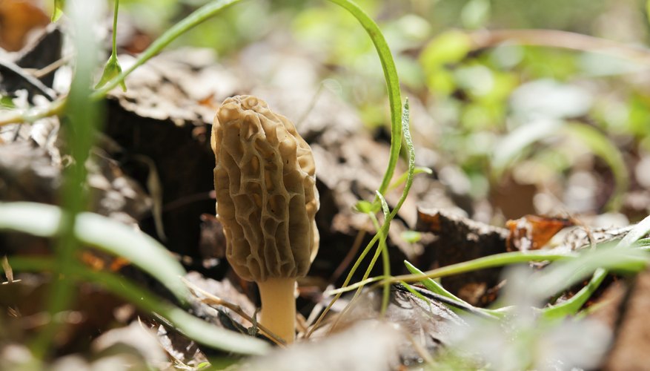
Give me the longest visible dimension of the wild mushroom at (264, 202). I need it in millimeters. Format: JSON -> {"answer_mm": 64}
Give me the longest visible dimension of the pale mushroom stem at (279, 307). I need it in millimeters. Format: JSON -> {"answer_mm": 18}
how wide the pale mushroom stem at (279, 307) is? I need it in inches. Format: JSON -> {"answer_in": 0.4}
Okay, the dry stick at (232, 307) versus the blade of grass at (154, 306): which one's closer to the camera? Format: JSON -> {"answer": "blade of grass"}
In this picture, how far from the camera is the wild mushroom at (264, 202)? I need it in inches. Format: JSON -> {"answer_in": 8.5}
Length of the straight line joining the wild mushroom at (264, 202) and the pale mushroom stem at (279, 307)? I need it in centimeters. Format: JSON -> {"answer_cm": 3.1}
